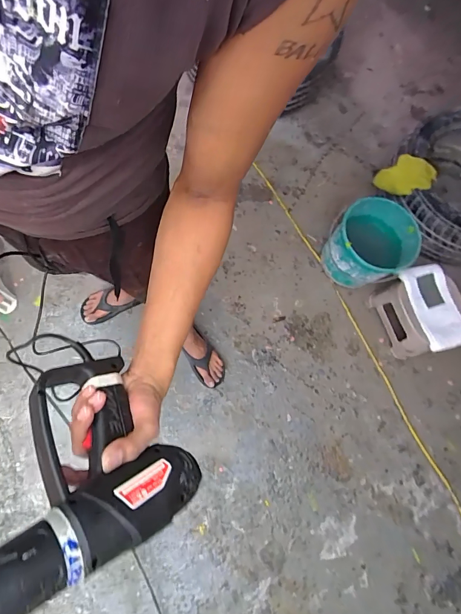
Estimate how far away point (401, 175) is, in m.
1.428
